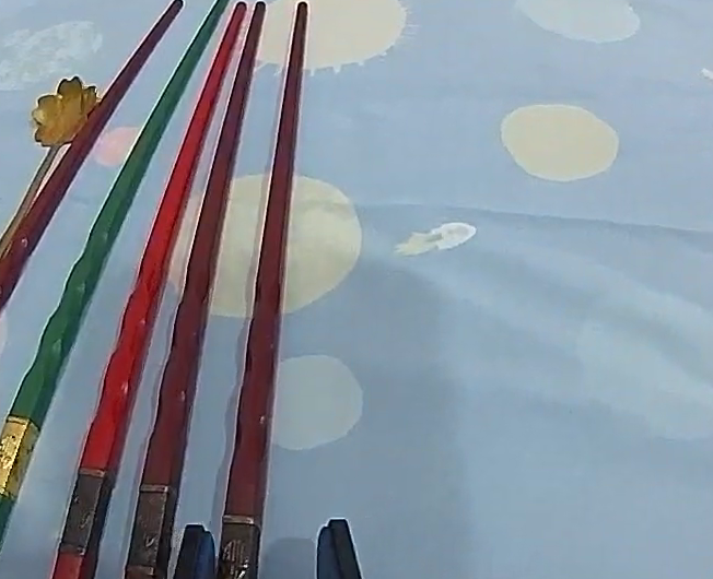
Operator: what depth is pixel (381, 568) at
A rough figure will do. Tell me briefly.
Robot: From the lens, pixel (381, 568) is about 5 inches away.
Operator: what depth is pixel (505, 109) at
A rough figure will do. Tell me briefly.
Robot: From the lens, pixel (505, 109) is about 8 inches away.
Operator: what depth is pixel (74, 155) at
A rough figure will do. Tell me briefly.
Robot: From the lens, pixel (74, 155) is about 8 inches away.
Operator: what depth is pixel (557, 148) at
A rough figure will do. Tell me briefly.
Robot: From the lens, pixel (557, 148) is about 8 inches away.
